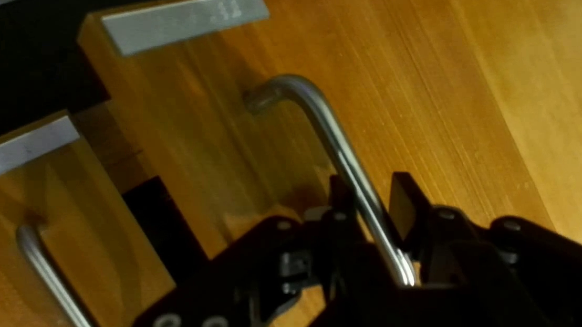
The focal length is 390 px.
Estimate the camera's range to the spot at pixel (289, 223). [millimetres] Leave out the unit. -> 120
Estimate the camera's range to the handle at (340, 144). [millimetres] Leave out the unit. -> 166
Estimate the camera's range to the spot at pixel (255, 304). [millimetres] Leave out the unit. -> 104
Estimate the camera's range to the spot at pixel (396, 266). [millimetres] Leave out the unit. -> 152
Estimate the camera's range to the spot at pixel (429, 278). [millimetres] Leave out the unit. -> 124
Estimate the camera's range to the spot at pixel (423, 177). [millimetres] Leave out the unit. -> 250
